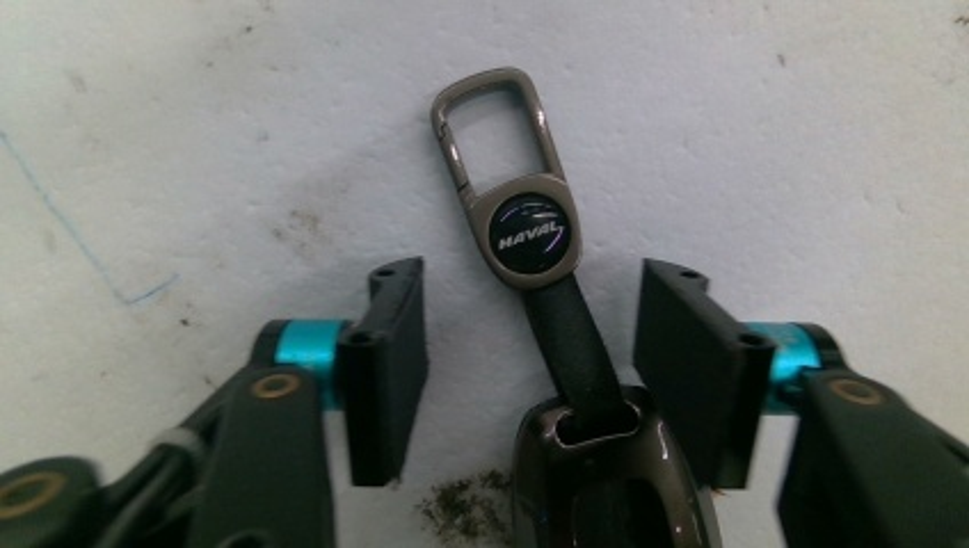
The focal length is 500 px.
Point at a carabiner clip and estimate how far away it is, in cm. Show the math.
Location: (522, 218)
Edge pixels: (472, 76), (548, 284)
Apparent size = √((548 − 472)² + (284 − 76)²) = 221 px
Real size ≈ 4.4 cm
Depth = focal length × real size / apparent size = 500 × 4.4 / 221 = 10.0 cm
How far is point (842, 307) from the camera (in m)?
0.110
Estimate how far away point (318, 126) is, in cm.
10.3
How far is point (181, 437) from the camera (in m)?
0.064
